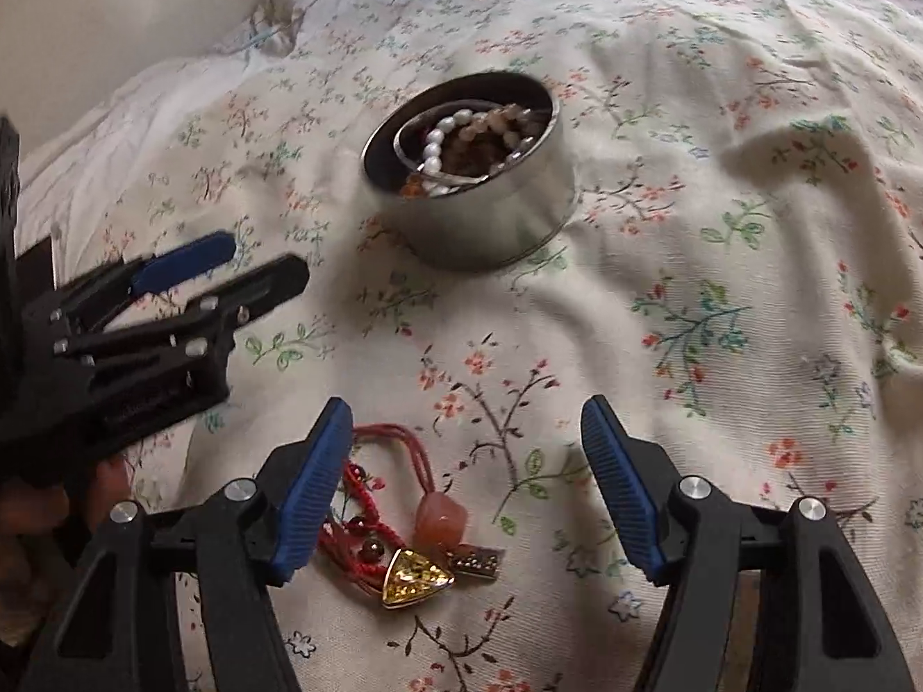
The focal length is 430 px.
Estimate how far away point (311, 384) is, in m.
0.182
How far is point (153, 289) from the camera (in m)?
0.160
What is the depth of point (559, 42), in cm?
27.2
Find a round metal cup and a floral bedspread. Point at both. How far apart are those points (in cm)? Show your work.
Round metal cup: pixel (492, 223), depth ≈ 17.4 cm
Floral bedspread: pixel (781, 274), depth ≈ 12.6 cm
Offset across the image ≈ 10.8 cm
Depth offset = 17.4 - 12.6 = 4.8 cm
Straight-line distance = √(offset across the image² + depth offset²) = √(10.8² + 4.8²) = 11.8 cm
